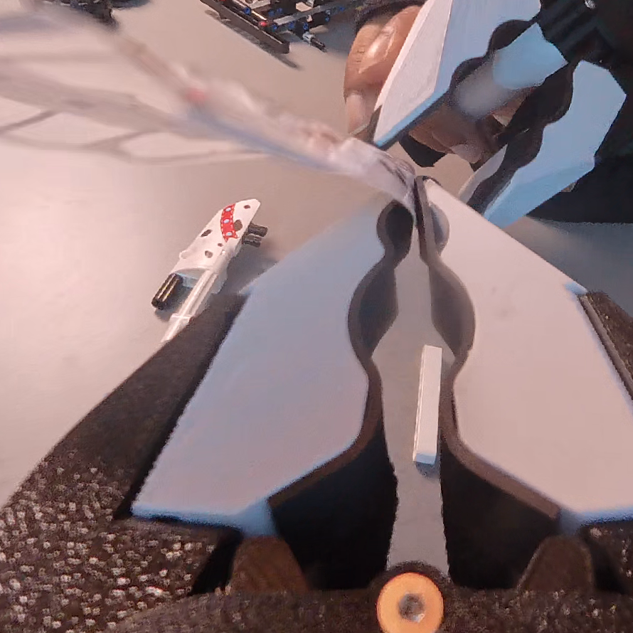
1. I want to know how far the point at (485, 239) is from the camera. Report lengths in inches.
4.2
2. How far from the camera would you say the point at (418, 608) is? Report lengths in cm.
5.6
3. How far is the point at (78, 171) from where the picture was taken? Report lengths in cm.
32.5
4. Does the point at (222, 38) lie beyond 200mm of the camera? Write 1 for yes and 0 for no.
1
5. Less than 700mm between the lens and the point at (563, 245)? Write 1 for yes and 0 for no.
1
